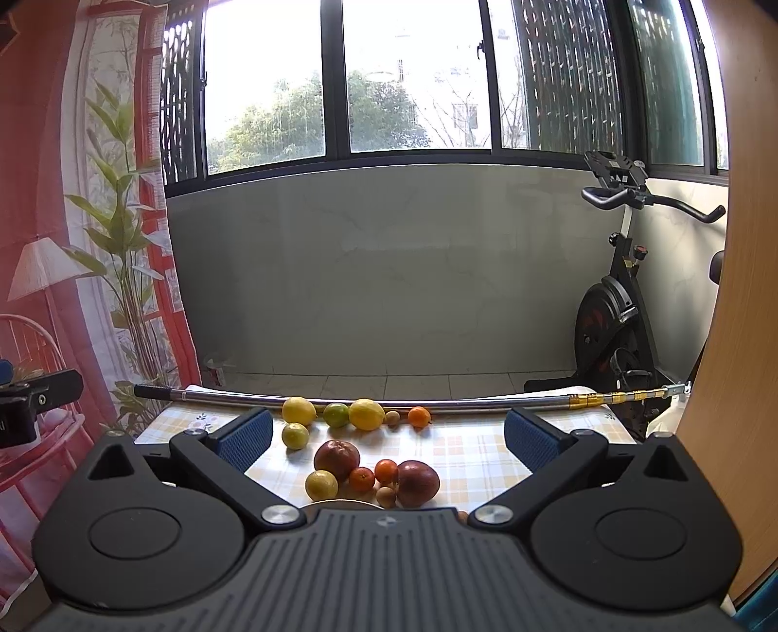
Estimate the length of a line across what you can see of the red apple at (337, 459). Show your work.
Physical size ≈ 5.9 cm
Endpoints: (319, 447), (353, 470)
Size in pixels = √((353 - 319)² + (470 - 447)²) = 41 px
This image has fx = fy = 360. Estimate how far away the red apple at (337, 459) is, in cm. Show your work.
Distance from the camera = focal length × physical size / size in pixels = 360 × 5.9 / 41 = 51.8 cm
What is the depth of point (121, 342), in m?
0.867
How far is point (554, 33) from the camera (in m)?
1.277
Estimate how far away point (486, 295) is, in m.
1.598
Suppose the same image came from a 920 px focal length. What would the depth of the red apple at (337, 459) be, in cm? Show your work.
Distance from the camera = focal length × physical size / size in pixels = 920 × 5.9 / 41 = 132.4 cm
